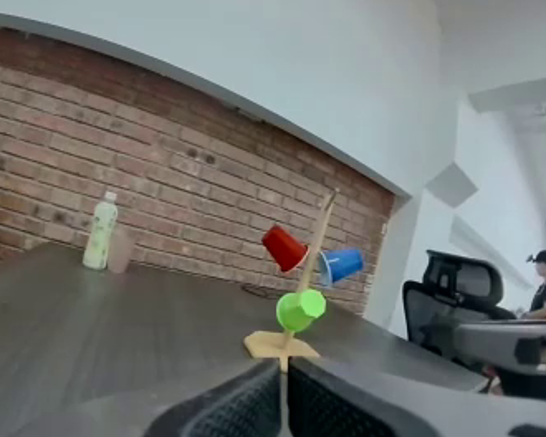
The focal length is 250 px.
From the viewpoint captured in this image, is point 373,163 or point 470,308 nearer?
point 470,308

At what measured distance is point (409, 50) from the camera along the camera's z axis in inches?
49.57

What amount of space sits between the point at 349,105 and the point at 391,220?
714 millimetres

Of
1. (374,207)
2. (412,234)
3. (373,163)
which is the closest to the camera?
(373,163)

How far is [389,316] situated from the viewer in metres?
1.207

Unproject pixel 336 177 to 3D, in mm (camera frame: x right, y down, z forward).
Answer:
(318, -205, 1220)

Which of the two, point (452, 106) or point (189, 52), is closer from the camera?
point (189, 52)

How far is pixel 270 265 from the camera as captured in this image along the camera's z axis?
1.080 m

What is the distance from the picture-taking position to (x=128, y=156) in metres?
0.810

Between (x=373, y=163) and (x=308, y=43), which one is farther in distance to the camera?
(x=373, y=163)

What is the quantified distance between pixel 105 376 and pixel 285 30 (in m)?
1.197

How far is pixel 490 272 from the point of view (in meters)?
0.677

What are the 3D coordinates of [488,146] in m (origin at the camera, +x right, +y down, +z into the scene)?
(1.967, -0.682, 1.817)

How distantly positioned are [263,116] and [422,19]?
5.066 ft

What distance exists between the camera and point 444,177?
1.214 m

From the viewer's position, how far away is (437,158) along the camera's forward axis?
1226 millimetres

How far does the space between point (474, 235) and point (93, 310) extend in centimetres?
245.4

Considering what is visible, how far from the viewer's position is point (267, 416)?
8.2 cm

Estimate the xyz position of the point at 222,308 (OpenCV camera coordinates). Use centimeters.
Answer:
(-14.1, 24.9, 65.9)

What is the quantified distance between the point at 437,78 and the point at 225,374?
2013 millimetres

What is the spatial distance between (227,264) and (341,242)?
60.3 centimetres

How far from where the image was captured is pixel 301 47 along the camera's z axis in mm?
933

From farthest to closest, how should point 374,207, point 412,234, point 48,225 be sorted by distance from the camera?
point 374,207, point 412,234, point 48,225
